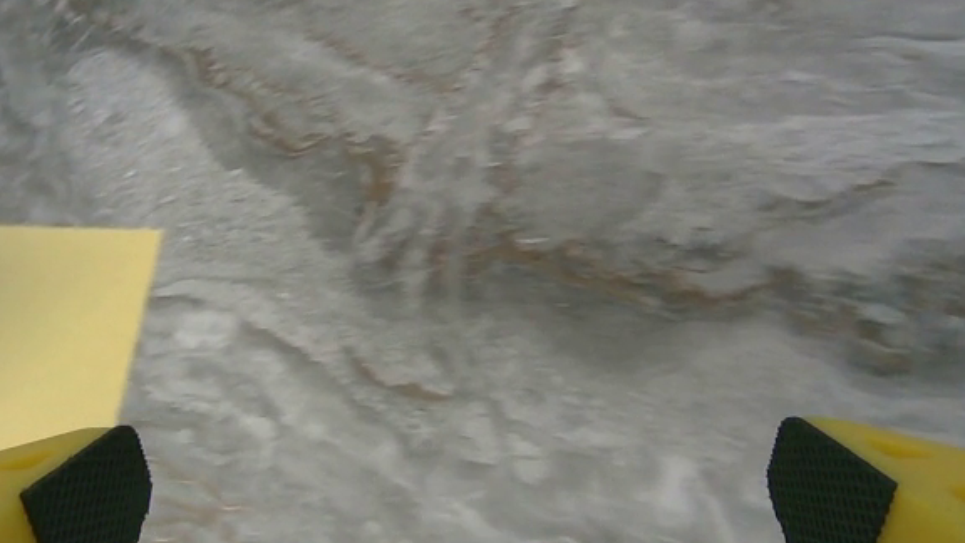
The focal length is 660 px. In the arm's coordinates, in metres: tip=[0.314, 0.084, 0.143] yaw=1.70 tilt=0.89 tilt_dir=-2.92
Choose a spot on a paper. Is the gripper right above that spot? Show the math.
Paper: pixel (25, 314)
Spot straight below the gripper: (502, 490)
Offset right in the image ≈ -0.182 m
Offset up in the image ≈ 0.065 m
Image right, in the arm's axes = (cos(yaw), sin(yaw)) = (cos(1.70), sin(1.70)) = (-0.129, 0.992)
Image up, in the arm's axes = (-sin(yaw), cos(yaw)) = (-0.992, -0.129)
Move = offset right * image right + offset up * image up = -0.182 * (-0.129, 0.992) + 0.065 * (-0.992, -0.129) = (-0.041, -0.189) m
Goal = tip + move = (0.314, 0.084) + (-0.041, -0.189) = (0.273, -0.105) m
Distance to move = sqrt((-0.041)^2 + (-0.189)^2) = 0.193 m
Lined up (within 0.02 m)? 0.193 >= 0.02, so no
